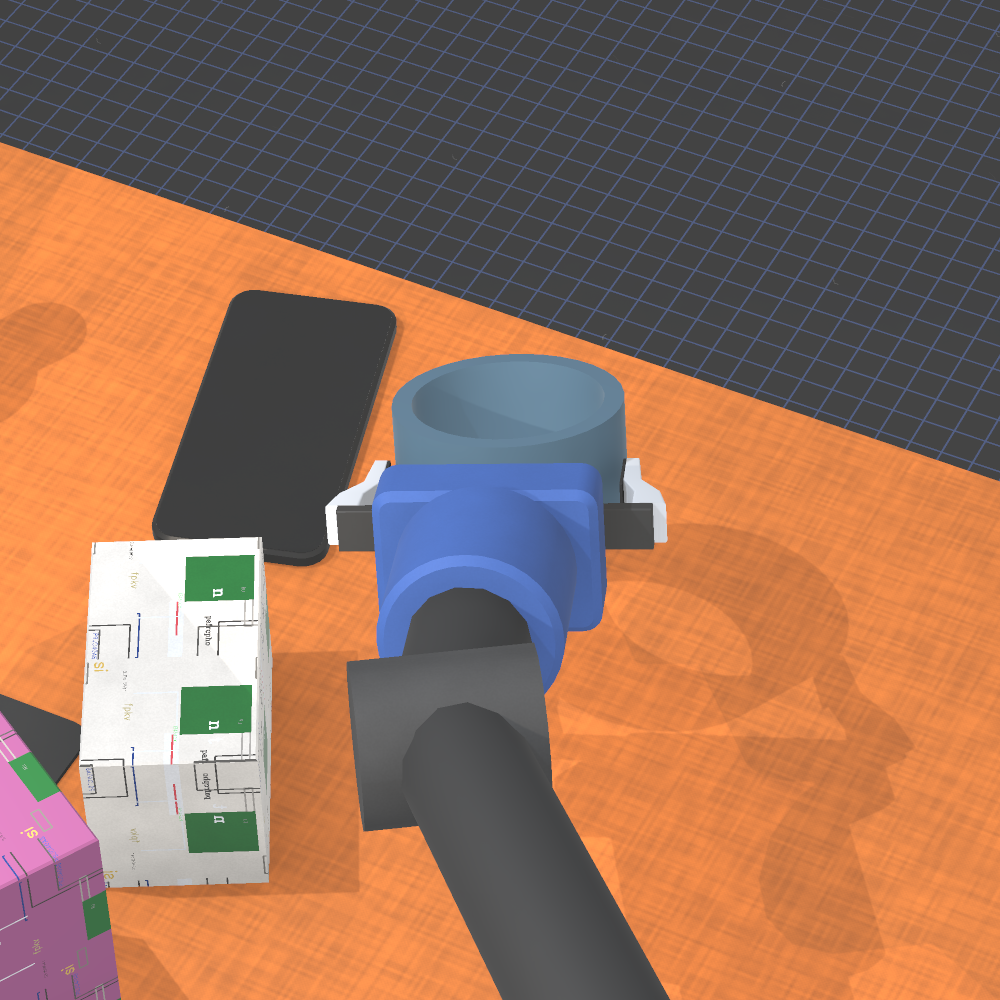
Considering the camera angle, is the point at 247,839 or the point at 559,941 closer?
the point at 559,941

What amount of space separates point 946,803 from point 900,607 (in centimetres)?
10.7

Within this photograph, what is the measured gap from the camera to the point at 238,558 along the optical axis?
159.0 centimetres

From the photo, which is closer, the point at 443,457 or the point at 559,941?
the point at 559,941

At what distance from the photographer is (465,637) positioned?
1385 millimetres

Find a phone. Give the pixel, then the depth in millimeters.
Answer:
(277, 423), 1737 millimeters

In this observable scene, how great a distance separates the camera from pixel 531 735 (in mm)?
1339

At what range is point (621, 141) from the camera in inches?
129.35

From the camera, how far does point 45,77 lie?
3.35m

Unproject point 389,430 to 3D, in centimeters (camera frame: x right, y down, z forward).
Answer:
(-4.8, -3.0, 174.5)

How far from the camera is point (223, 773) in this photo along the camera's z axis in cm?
152.1

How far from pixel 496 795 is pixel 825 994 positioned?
0.958ft

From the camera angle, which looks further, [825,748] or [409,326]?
[409,326]

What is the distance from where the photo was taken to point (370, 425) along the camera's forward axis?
5.732 feet

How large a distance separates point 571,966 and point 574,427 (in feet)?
1.28

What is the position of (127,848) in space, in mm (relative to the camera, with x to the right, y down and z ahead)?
(-145, 136, 1552)

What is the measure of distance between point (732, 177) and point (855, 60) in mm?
182

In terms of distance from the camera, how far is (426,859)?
157.8 centimetres
